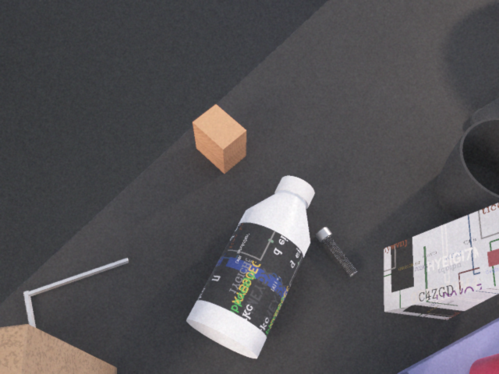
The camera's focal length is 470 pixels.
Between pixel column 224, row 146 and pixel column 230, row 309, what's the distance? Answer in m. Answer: 0.139 m
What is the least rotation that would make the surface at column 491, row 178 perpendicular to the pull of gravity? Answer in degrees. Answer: 0 degrees
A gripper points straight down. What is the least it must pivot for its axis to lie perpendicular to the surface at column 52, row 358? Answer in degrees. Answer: 90 degrees
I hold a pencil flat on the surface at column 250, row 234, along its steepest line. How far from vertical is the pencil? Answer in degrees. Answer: 64 degrees
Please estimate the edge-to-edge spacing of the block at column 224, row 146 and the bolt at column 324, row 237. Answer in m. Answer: 0.098 m
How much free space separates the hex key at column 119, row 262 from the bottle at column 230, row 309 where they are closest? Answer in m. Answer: 0.074 m
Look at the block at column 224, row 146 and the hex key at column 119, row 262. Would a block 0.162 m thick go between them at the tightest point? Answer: no
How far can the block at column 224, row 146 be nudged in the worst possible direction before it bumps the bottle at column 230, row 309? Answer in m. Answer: 0.049 m
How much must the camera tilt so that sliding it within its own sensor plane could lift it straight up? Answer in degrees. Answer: 63 degrees
